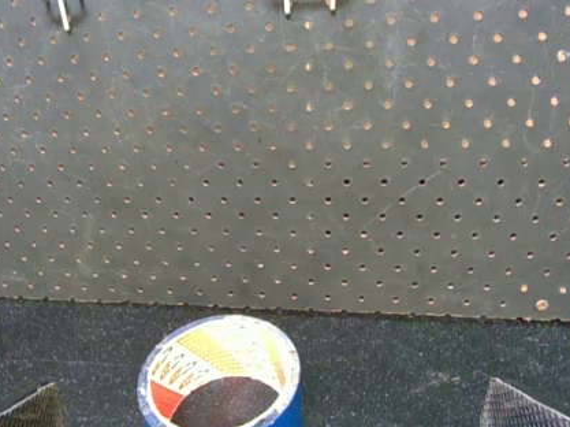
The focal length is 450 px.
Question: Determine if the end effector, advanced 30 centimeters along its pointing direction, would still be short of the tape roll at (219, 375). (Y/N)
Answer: N

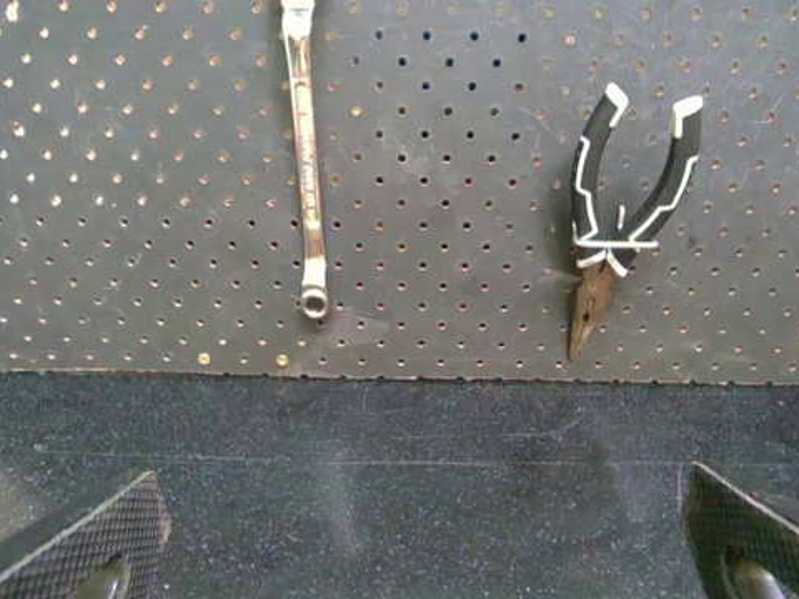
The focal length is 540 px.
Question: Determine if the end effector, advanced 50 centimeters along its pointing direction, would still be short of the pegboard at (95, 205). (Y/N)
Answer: N

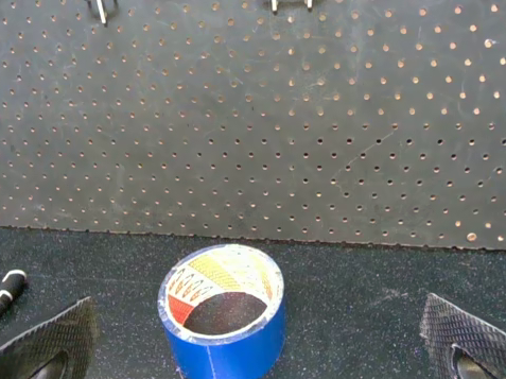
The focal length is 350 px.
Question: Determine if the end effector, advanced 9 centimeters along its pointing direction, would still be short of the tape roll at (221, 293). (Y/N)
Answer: Y

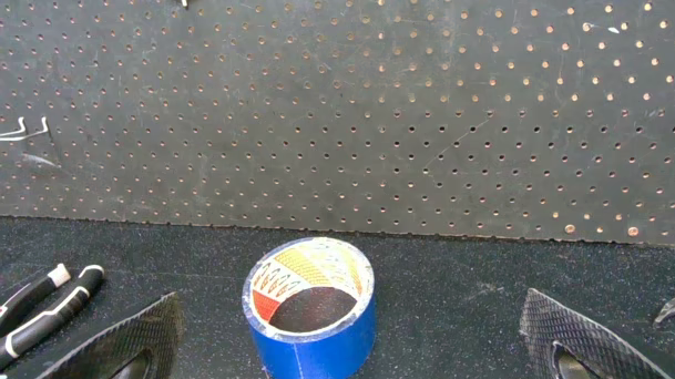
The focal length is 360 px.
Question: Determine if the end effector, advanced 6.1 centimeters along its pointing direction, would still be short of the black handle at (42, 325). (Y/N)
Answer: Y

